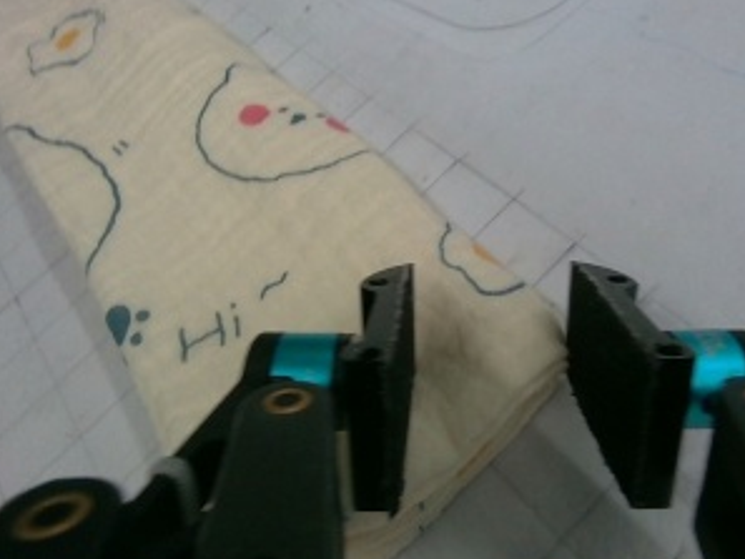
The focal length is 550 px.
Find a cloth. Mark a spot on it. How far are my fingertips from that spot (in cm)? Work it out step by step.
Where the fingertips would meet: pixel (479, 322), depth ≈ 11.2 cm
Cloth: pixel (232, 209), depth ≈ 12.3 cm
Forward = object depth - fingertip depth = 12.3 - 11.2 = 1.1 cm
Right of the fingertips ≈ -5.5 cm
Down from the fingertips ≈ -2.5 cm
Total distance = √(forward² + right² + down²) = √(1.1² + (-5.5)² + (-2.5)²) = 6.1 cm
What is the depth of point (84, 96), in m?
0.170
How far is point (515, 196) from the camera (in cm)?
13.3
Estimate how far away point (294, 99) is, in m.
0.142
